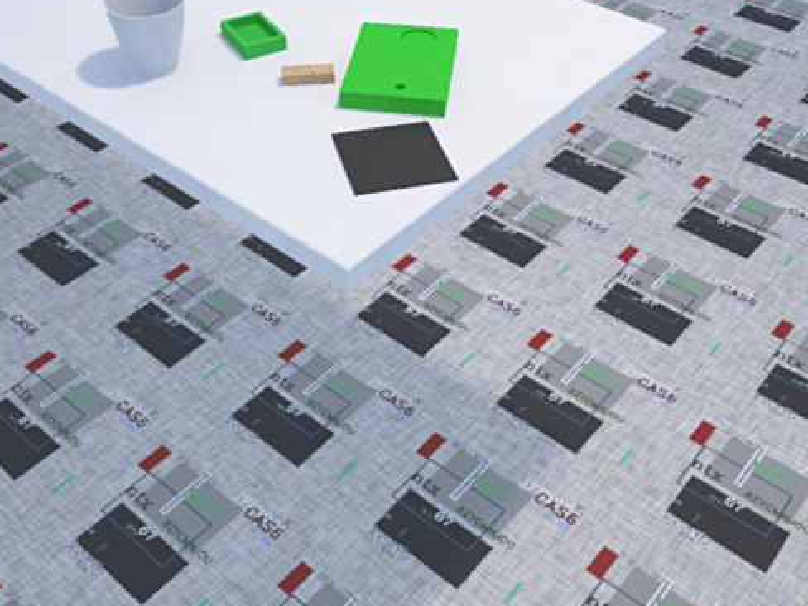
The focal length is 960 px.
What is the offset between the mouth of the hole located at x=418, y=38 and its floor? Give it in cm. 0.3
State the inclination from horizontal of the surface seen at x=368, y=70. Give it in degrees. 0
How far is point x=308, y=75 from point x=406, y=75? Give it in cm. 10.9
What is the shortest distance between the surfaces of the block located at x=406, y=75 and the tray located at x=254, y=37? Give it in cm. 8.3
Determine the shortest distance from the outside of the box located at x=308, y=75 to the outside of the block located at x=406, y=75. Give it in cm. 1.4
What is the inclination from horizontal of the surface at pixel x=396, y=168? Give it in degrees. 0
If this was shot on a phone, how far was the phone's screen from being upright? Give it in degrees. 44
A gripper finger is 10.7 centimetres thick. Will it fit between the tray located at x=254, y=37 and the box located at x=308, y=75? No
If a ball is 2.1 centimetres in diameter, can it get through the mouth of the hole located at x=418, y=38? Yes
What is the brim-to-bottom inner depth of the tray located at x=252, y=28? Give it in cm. 1.2
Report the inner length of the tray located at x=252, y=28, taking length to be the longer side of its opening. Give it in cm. 6.2
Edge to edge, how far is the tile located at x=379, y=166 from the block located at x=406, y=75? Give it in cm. 1.4
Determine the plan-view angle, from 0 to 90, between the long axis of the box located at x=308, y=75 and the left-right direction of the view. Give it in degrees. 8
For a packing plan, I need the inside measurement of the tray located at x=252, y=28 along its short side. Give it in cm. 4.2
